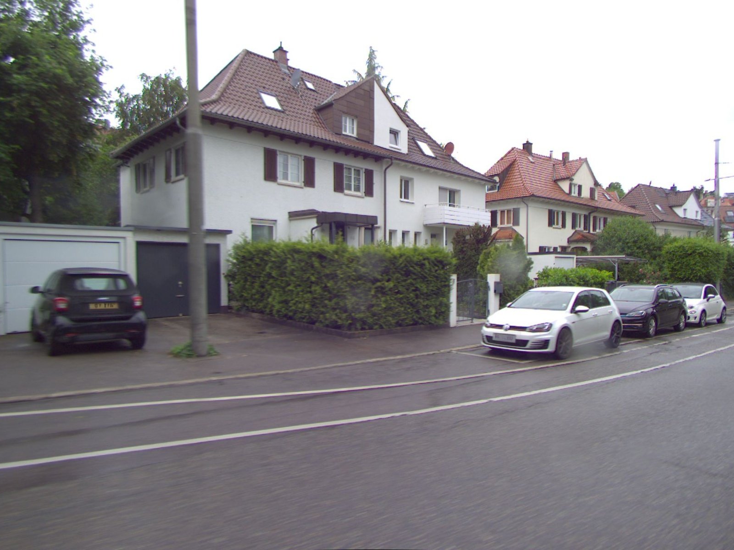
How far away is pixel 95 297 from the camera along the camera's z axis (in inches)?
340

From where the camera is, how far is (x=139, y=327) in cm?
902

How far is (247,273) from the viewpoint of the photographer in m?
14.2

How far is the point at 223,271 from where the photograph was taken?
49.4ft

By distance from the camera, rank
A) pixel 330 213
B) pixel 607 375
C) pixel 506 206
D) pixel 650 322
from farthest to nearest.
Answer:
1. pixel 506 206
2. pixel 330 213
3. pixel 650 322
4. pixel 607 375

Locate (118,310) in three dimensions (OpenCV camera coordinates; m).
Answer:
(-4.83, 0.67, 8.84)

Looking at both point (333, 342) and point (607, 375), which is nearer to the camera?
point (607, 375)

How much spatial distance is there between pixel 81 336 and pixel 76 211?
38.3 feet

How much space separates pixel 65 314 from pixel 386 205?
55.1 ft

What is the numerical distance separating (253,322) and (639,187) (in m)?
54.5

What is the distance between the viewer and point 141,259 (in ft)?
44.2

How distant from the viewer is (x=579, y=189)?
129 ft

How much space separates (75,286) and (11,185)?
995 centimetres

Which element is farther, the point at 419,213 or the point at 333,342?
the point at 419,213

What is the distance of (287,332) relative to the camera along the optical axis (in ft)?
37.2

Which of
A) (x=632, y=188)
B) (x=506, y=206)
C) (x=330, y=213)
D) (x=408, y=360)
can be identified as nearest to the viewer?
(x=408, y=360)

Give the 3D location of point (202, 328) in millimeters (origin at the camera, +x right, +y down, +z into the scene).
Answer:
(-3085, 975, 8538)

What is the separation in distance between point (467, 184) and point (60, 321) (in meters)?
24.1

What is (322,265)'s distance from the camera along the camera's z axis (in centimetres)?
1184

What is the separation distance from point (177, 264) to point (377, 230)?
11092mm

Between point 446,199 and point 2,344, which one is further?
point 446,199

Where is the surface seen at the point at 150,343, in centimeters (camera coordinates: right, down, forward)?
(-439, 134, 921)

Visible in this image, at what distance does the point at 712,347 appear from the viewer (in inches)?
408
